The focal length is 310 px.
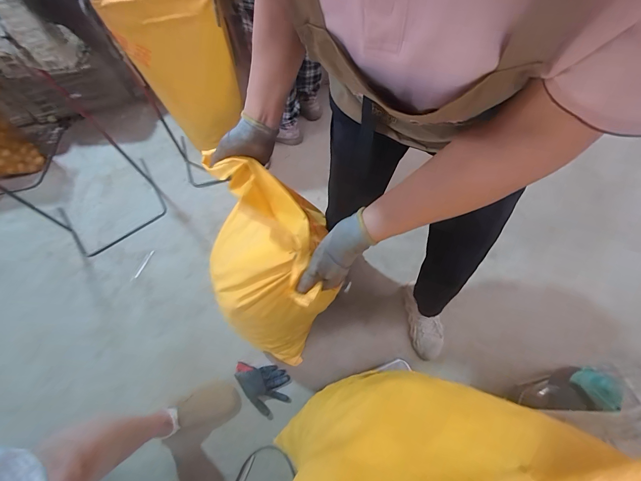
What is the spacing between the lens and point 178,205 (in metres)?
1.340

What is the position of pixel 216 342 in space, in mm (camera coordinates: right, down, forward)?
(-353, 348, 1057)

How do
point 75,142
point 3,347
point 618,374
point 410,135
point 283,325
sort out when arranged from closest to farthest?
point 410,135 < point 283,325 < point 618,374 < point 3,347 < point 75,142

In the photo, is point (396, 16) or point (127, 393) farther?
point (127, 393)

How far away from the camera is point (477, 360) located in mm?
979

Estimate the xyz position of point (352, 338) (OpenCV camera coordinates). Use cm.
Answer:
(10.6, 32.4, 102.6)

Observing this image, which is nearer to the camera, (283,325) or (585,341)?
(283,325)

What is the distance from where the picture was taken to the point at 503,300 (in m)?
1.078

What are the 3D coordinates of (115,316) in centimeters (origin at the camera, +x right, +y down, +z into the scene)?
(-73.2, 27.0, 111.0)

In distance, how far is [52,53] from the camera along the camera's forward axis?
4.065ft

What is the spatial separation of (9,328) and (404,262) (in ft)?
4.794

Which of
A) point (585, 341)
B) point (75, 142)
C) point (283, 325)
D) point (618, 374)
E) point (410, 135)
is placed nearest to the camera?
point (410, 135)

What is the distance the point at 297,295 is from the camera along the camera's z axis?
441 mm

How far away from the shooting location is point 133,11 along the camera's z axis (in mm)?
848

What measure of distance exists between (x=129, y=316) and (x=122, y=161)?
74.8cm

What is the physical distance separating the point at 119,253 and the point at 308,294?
1.142 m

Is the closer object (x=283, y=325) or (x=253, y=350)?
(x=283, y=325)

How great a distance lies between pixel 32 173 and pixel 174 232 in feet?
2.591

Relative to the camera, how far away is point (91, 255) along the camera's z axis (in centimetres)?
124.5

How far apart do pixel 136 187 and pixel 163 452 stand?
3.405 ft

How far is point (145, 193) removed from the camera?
136.7 centimetres

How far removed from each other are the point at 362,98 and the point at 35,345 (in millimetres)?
1334

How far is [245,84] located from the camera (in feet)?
3.723
